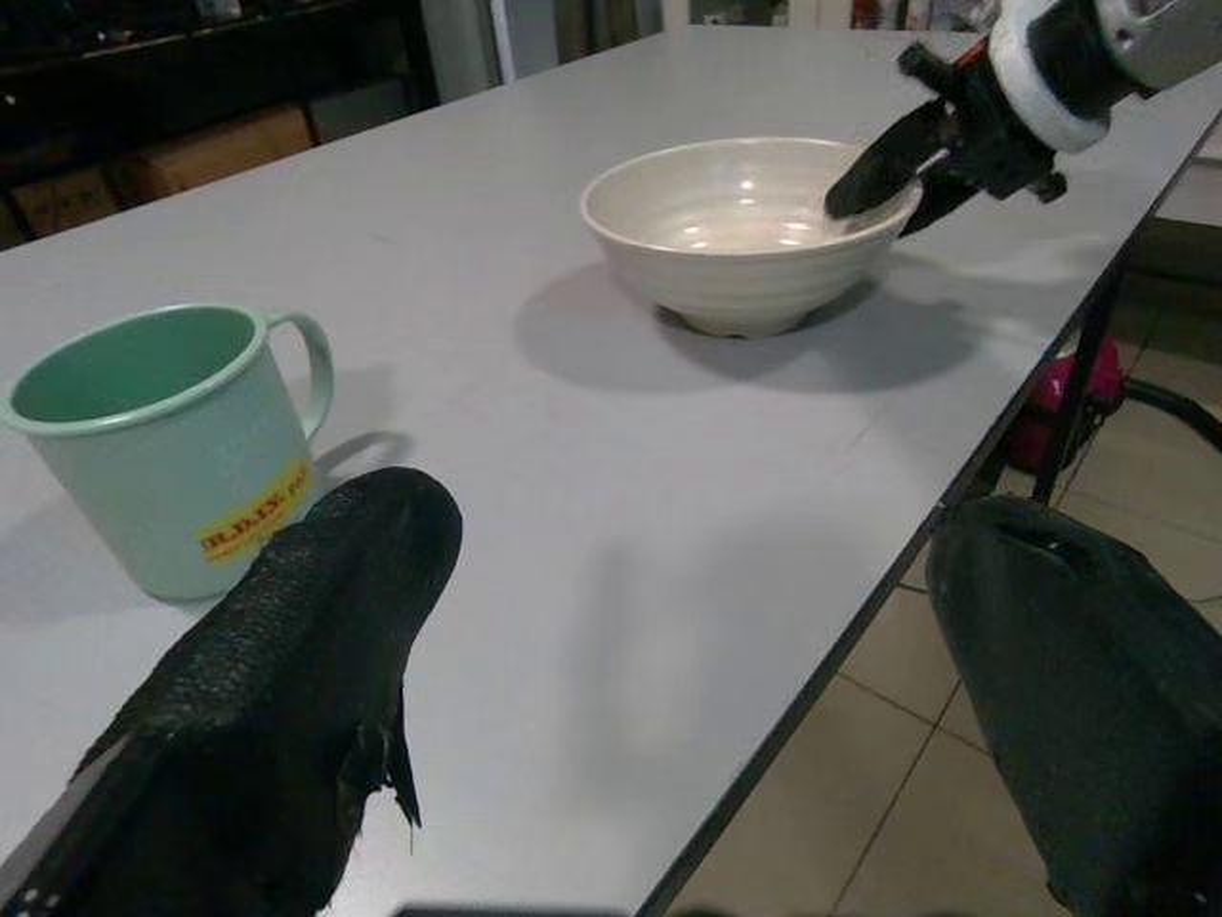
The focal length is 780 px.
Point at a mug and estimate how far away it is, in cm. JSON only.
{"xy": [159, 415], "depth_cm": 22.1}
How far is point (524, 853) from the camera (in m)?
0.193
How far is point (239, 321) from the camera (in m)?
0.272
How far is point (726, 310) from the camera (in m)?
0.345
